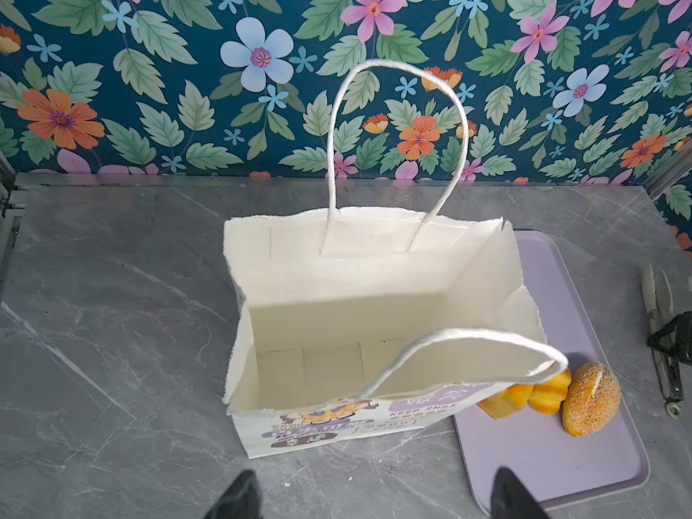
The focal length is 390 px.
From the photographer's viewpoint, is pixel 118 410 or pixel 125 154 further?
pixel 125 154

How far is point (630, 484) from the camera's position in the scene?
0.473 metres

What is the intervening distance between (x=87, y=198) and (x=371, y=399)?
0.499 meters

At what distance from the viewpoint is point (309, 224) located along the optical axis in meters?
0.281

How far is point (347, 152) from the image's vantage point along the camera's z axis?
25.23 inches

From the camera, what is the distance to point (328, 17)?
1.543 feet

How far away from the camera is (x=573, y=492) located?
0.463 metres

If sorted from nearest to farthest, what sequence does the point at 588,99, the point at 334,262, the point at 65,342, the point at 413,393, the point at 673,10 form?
the point at 413,393 → the point at 334,262 → the point at 65,342 → the point at 673,10 → the point at 588,99

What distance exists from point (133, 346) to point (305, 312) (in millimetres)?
223

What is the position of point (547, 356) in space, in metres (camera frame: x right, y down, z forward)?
(0.134, 0.061, 0.246)

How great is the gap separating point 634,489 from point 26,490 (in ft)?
2.283

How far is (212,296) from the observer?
52.2cm

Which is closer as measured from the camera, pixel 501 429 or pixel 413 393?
pixel 413 393

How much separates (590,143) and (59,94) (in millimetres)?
833

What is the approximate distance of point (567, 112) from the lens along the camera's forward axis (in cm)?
63.7

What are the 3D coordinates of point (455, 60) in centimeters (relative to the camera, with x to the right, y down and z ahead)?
(15.4, -25.9, 53.6)

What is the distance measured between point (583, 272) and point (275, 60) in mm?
584

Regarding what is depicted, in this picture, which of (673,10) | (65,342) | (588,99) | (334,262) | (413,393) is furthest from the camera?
(588,99)

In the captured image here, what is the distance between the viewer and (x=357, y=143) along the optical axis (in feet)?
2.067

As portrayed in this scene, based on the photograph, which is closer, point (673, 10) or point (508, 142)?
point (673, 10)

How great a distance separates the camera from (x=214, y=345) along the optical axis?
49.1cm

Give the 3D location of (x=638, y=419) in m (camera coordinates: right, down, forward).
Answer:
(0.429, 0.219, 0.528)

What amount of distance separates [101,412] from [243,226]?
12.27 inches
